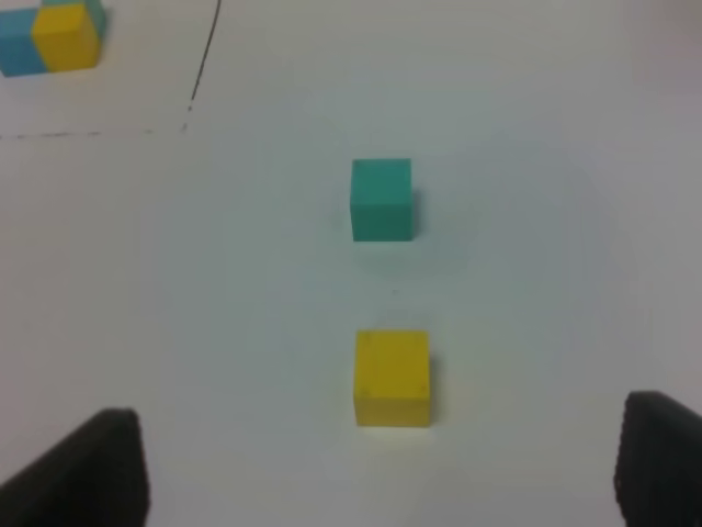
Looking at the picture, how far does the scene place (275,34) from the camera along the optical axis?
59.0cm

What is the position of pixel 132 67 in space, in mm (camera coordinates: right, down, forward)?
(-187, -172, 575)

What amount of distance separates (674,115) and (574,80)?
3.09 inches

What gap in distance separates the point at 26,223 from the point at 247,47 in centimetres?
23.9

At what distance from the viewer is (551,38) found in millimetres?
559

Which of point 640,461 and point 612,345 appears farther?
point 612,345

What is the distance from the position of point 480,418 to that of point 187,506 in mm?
162

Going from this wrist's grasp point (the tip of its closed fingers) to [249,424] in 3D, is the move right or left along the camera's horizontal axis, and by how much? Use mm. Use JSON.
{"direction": "left", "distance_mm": 60}

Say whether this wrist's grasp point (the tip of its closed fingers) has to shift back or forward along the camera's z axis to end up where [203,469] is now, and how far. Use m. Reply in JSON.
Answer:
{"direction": "forward", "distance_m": 0.237}

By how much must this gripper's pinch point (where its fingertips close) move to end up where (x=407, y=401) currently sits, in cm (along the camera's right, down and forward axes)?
(2.5, 3.7, 21.5)

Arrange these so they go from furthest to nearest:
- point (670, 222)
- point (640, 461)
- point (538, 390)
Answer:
point (670, 222)
point (538, 390)
point (640, 461)

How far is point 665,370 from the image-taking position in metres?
0.372

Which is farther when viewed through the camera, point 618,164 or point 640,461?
point 618,164

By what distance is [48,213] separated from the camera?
0.478 meters

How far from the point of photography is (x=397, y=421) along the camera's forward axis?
13.93 inches

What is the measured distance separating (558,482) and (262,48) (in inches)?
16.72

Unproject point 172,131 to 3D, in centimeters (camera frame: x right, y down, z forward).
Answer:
(-13.8, -10.7, 52.2)

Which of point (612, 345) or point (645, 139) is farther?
point (645, 139)

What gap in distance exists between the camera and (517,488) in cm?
33.9

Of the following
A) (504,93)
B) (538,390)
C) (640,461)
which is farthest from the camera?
(504,93)

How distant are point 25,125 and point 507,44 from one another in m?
0.400

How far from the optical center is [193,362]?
39.6 centimetres

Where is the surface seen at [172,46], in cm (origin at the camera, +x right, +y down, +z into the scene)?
(-15.6, -19.5, 58.9)

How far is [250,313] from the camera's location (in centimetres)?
41.5

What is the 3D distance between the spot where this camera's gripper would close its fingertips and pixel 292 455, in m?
0.251

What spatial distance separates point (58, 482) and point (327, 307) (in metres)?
0.324

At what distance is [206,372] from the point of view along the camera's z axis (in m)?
0.391
